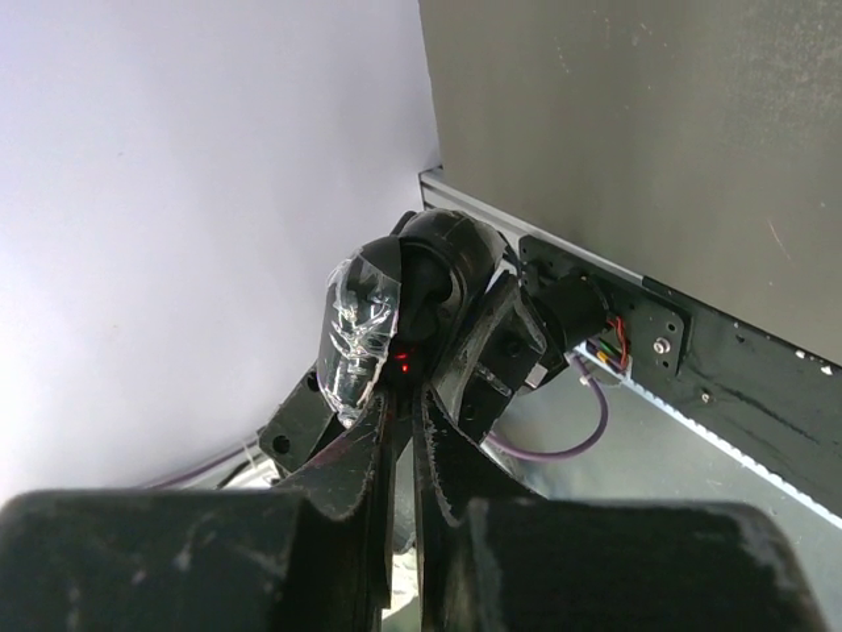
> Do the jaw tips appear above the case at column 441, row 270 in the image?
No.
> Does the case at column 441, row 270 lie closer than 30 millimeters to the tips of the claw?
No.
